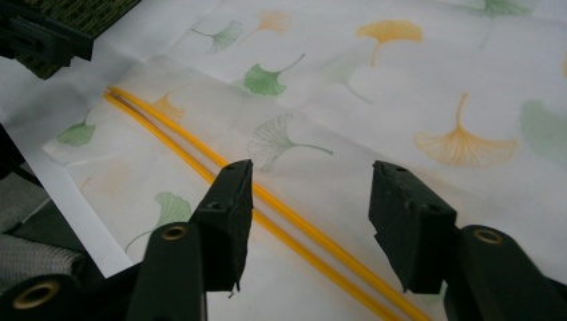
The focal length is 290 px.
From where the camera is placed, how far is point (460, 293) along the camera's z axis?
6.5cm

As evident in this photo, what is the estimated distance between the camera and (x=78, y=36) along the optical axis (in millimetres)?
266

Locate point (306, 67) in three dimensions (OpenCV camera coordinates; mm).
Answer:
(21, -82, 256)

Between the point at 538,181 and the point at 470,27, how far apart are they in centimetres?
13.5

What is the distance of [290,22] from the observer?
0.977ft

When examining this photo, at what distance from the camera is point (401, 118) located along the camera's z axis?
20.3 cm

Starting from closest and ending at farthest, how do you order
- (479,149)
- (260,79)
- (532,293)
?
1. (532,293)
2. (479,149)
3. (260,79)

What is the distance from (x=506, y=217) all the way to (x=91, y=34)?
0.487 metres

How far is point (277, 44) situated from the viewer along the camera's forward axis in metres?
0.285

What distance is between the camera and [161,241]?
64mm

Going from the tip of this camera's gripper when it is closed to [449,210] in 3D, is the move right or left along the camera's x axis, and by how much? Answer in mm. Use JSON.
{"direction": "right", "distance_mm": 32}

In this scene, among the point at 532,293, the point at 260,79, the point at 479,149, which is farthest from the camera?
the point at 260,79

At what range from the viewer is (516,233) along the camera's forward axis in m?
0.149

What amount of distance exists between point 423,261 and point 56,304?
77mm

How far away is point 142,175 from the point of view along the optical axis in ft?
0.798

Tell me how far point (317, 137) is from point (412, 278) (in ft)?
0.489

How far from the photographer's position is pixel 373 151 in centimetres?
19.5

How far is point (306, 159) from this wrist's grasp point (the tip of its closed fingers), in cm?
9.5

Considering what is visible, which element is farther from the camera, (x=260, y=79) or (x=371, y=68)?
(x=260, y=79)

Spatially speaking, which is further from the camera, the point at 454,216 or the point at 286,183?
the point at 286,183

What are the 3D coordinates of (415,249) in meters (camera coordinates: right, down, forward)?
(0.033, 0.022, 0.072)

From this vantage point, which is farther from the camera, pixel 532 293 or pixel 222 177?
pixel 222 177

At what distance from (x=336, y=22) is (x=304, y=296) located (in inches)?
9.50

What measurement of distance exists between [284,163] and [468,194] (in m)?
0.116

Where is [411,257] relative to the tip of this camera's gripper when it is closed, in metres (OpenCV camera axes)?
(0.024, 0.018, -0.039)

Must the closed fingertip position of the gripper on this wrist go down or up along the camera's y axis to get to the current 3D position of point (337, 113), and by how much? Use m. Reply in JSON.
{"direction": "up", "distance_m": 0.042}

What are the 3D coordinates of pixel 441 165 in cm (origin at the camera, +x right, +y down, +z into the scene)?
(9.8, 0.3, 17.8)
